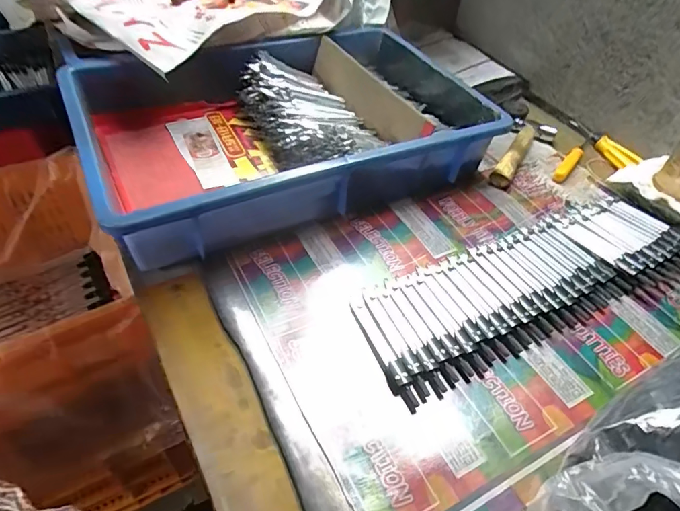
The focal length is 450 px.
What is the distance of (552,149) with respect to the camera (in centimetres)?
61.9

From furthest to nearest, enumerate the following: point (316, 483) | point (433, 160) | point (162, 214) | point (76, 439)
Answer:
point (76, 439) → point (433, 160) → point (162, 214) → point (316, 483)

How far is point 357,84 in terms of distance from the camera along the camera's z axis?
0.552 m

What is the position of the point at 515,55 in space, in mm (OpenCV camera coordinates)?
(274, -311, 708)

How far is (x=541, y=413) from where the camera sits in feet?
1.146

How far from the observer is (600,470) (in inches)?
10.45

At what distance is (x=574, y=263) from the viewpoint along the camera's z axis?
1.487ft

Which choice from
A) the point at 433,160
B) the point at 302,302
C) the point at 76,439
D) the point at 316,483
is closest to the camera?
the point at 316,483

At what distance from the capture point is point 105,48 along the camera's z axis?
548mm

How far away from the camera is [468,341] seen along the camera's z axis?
0.381m

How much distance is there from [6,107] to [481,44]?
0.839 m

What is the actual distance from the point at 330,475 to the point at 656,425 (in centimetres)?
21.4

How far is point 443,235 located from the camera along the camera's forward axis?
0.484 m

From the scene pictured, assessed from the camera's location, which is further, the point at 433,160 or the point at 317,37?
the point at 317,37

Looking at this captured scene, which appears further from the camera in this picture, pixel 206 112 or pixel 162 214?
pixel 206 112

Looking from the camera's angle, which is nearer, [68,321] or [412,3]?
[68,321]

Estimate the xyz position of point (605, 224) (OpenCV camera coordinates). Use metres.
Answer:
(0.292, -0.034, 0.496)

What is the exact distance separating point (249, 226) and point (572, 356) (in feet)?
1.025

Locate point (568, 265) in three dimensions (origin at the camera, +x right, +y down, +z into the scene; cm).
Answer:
(23.0, 1.0, 45.3)

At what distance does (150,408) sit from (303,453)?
0.438 meters

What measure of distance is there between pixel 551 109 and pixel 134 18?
59.2 cm

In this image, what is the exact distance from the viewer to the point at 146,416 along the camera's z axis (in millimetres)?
665

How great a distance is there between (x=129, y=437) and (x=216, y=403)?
17.19 inches
